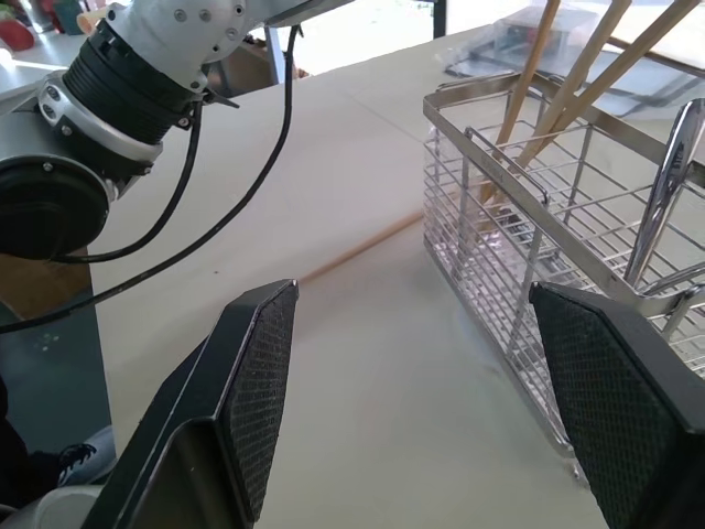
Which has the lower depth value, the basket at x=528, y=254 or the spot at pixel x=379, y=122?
basket at x=528, y=254

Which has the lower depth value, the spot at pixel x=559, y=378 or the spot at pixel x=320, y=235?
spot at pixel x=559, y=378

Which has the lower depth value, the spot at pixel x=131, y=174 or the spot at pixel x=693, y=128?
spot at pixel x=693, y=128

